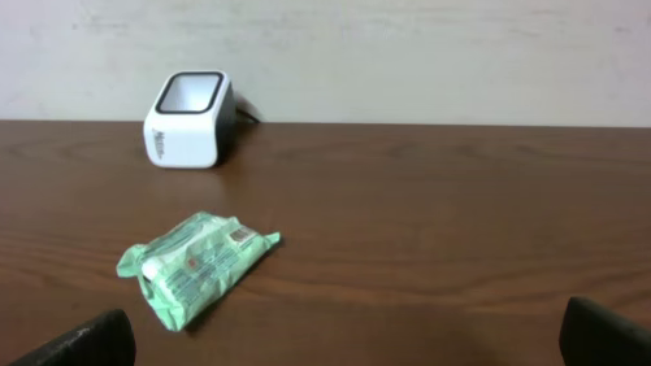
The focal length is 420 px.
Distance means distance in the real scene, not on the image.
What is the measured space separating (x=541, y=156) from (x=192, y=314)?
0.43m

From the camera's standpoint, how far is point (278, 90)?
1.986 ft

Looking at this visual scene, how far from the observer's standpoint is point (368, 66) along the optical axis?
572 millimetres

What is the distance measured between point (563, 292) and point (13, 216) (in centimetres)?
52.2

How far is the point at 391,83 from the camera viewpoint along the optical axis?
0.58 m

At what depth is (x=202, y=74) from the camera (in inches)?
21.43

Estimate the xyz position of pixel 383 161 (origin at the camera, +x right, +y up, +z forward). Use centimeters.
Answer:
(7.1, 2.6, 50.8)

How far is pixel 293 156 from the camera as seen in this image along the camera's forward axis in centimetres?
52.9

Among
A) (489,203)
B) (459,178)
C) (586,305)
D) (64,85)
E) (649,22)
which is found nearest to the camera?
(586,305)

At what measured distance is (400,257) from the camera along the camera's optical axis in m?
0.36

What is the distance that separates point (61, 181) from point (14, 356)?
264 millimetres

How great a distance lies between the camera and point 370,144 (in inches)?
21.58

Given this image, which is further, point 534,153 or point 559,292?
point 534,153

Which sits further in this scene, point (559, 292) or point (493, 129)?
point (493, 129)

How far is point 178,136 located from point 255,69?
164mm

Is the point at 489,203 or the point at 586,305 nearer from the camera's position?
the point at 586,305

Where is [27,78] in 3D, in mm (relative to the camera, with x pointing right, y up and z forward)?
(-447, 157, 644)

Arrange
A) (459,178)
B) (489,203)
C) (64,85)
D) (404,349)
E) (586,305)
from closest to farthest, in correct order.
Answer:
(586,305)
(404,349)
(489,203)
(459,178)
(64,85)

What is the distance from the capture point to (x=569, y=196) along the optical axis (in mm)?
423

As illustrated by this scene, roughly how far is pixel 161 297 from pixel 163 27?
1.393ft

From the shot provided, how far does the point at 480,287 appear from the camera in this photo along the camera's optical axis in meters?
0.32

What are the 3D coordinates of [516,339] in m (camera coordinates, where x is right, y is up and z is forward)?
(0.130, -0.106, 0.279)

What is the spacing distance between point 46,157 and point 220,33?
11.04 inches
